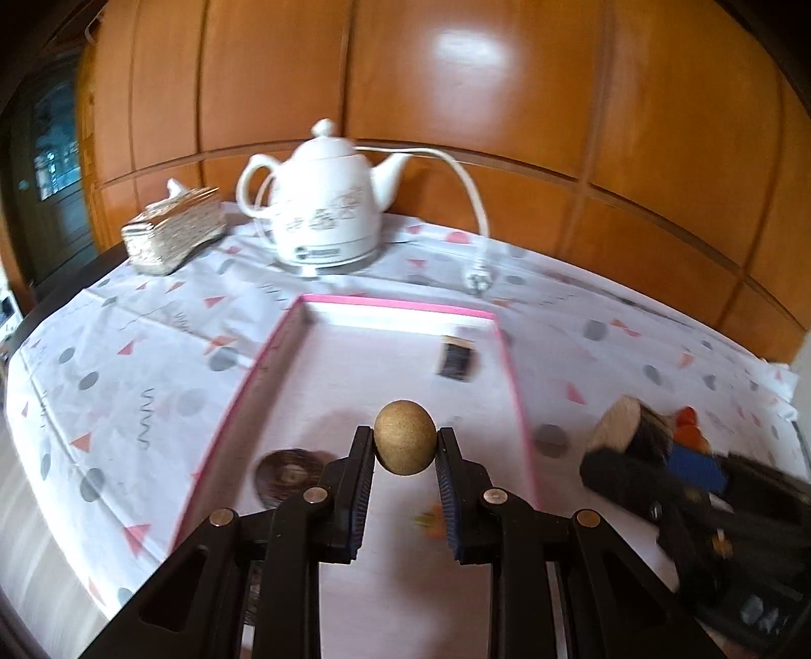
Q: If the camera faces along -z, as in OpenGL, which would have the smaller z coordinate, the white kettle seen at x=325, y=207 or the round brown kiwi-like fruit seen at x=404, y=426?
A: the white kettle
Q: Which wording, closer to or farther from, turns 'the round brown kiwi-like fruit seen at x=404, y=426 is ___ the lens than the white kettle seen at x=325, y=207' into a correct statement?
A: closer to
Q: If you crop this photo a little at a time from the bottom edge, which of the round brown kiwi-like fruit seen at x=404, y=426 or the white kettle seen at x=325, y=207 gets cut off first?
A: the round brown kiwi-like fruit
